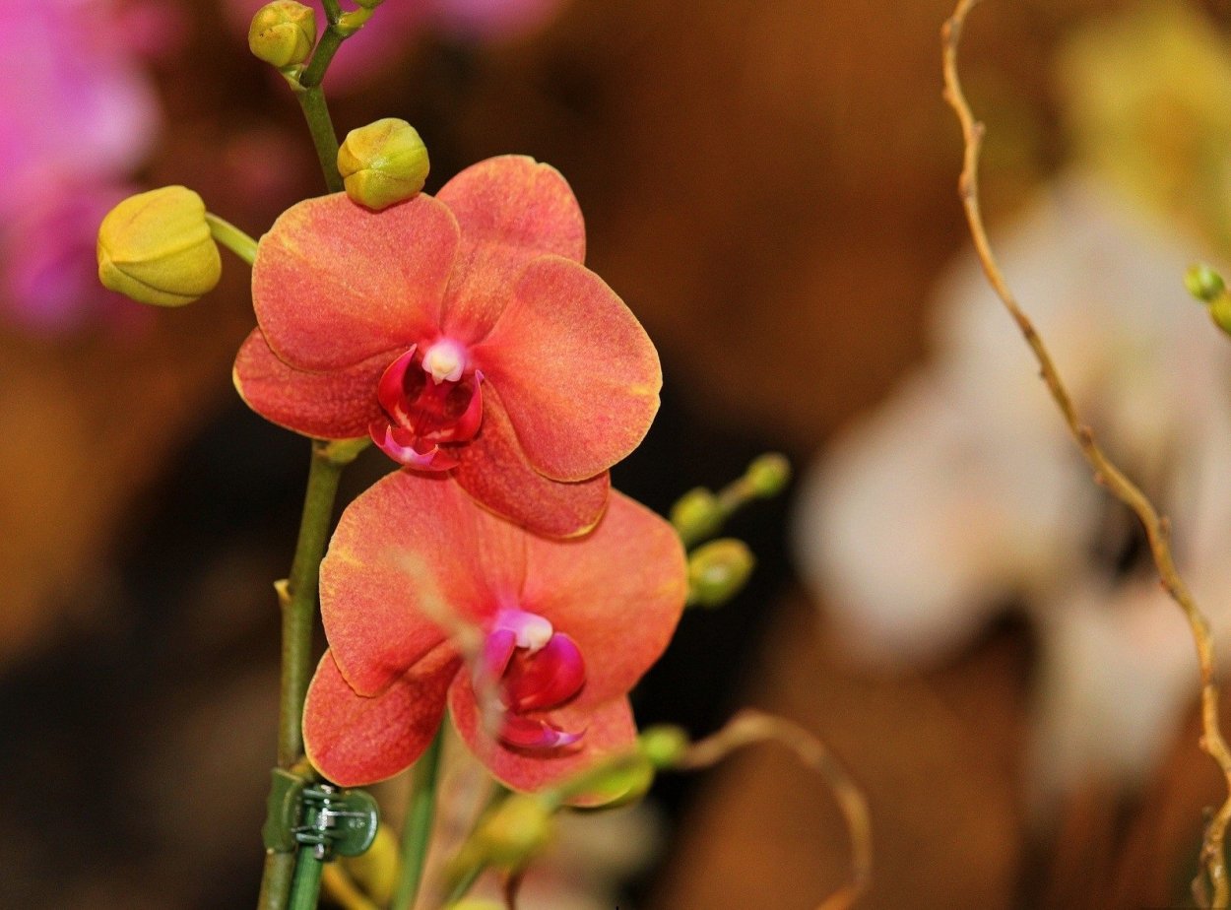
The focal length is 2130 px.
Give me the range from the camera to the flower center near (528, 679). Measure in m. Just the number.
0.367

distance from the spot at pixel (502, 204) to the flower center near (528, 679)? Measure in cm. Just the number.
8.1

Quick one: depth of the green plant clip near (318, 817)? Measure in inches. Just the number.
14.2

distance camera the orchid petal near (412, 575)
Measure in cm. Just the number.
35.1

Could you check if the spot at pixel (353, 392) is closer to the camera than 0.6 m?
yes

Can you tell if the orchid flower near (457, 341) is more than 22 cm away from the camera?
yes

